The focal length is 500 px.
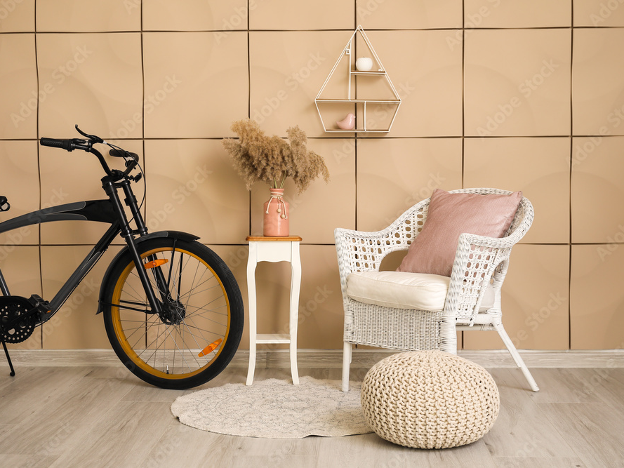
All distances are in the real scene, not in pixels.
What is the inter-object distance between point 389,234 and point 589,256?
1185 millimetres

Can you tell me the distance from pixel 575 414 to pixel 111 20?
3.13 m

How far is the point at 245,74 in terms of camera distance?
2.91m

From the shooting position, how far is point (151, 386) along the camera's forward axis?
2.56 metres

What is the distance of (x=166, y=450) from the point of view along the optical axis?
1.81 metres

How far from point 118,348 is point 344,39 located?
207 centimetres

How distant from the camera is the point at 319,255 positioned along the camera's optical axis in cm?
293

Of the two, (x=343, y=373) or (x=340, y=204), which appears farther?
(x=340, y=204)

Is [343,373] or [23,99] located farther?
[23,99]

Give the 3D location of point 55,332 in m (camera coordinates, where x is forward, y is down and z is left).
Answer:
(2.99, 0.58, 1.51)

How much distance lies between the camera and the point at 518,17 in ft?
9.22

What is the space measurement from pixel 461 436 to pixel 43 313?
6.47ft

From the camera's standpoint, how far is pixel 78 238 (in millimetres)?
2980

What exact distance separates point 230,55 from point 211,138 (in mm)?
491

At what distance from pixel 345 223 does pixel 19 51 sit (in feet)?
7.02

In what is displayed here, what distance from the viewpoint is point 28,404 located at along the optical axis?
2298mm

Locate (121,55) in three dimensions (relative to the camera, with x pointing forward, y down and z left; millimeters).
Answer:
(2944, -1037, 1101)

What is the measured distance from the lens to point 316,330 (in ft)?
9.63

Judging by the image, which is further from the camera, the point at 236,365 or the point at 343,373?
the point at 236,365

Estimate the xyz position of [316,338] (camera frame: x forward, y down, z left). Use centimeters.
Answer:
(293, 61, -3)

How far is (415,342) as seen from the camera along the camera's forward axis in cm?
219
